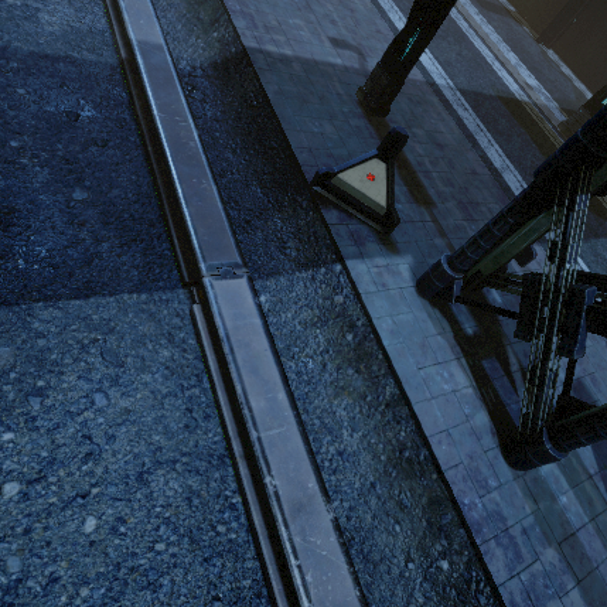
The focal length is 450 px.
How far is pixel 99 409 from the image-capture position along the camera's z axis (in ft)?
17.6

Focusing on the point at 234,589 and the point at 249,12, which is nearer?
the point at 234,589

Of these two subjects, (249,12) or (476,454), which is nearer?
(476,454)

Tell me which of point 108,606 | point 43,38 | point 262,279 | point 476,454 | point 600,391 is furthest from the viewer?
point 43,38

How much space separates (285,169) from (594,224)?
8.03 metres

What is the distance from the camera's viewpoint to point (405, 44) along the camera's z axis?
8.33m

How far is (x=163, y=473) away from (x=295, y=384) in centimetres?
202

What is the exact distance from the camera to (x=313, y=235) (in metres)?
7.09

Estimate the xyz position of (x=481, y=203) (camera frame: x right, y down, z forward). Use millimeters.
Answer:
(3658, -2075, 9127)

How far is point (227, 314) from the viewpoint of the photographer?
583 cm

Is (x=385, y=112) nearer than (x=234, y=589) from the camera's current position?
No

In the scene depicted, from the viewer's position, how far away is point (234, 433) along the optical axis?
564 centimetres

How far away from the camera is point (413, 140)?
9320 millimetres

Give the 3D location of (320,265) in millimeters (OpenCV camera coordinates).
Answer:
(266, -602, 6924)

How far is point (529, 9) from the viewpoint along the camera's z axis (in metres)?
18.2

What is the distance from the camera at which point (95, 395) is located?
543 cm

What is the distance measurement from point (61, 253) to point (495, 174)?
8841 millimetres

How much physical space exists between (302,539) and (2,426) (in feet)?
11.1

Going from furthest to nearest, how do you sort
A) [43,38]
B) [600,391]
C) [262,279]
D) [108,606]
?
[43,38]
[600,391]
[262,279]
[108,606]

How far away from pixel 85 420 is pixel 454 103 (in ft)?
35.1

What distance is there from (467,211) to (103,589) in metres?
8.06

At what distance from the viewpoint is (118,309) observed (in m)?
6.06

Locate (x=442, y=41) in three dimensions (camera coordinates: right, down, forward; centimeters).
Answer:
(414, -782, 1304)
